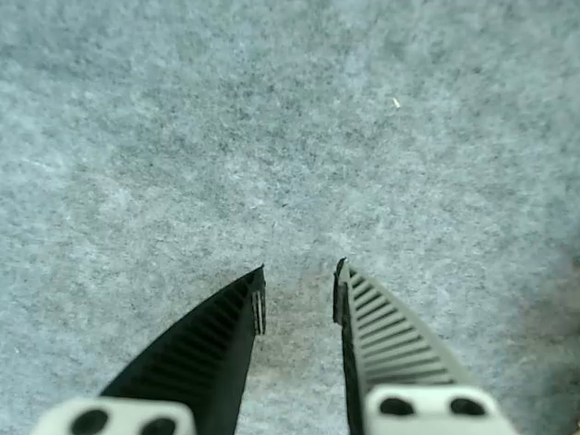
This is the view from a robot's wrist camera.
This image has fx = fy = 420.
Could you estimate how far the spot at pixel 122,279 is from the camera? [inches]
5.8

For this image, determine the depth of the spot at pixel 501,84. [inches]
4.2

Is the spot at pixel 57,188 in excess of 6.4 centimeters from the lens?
yep

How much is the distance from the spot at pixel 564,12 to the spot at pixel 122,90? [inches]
4.3

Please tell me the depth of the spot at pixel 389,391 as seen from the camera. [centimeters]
7.5

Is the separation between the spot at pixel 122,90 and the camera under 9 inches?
yep

